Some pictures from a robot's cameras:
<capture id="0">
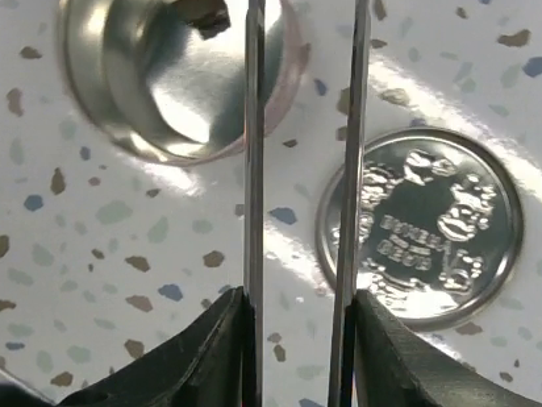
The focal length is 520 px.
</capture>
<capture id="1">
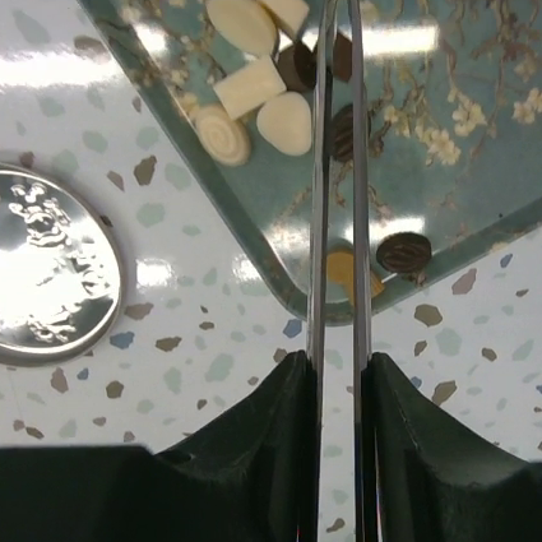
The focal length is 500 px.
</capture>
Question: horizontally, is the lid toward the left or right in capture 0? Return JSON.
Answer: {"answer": "right"}

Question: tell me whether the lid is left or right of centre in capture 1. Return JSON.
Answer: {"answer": "left"}

